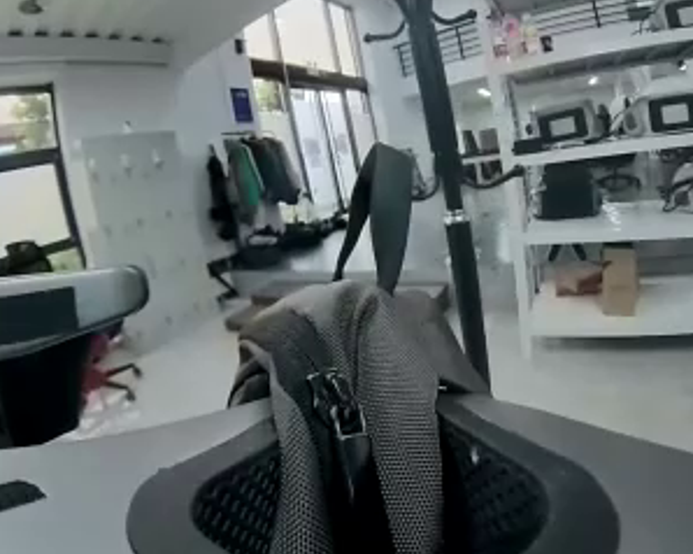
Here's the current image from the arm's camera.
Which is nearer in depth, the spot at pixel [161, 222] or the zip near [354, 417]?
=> zip near [354, 417]
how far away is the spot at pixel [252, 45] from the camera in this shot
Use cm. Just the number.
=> 404.8
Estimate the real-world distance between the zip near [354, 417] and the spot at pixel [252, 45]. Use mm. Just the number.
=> 5200
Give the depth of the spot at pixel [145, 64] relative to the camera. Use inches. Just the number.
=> 111.8
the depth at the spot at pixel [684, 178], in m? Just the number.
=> 1.109
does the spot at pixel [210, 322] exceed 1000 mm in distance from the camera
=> yep
